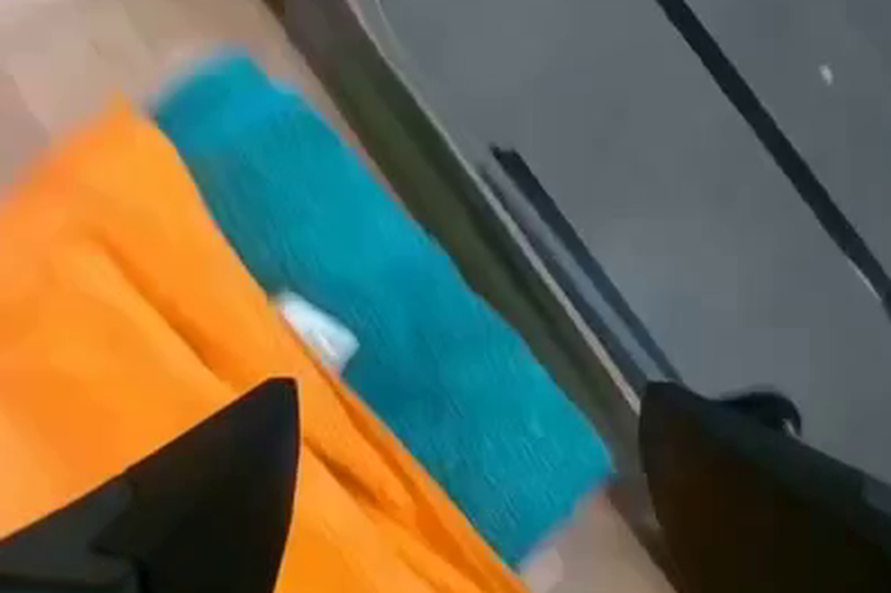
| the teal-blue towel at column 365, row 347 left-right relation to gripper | Left |
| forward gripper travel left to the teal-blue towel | 73 mm |
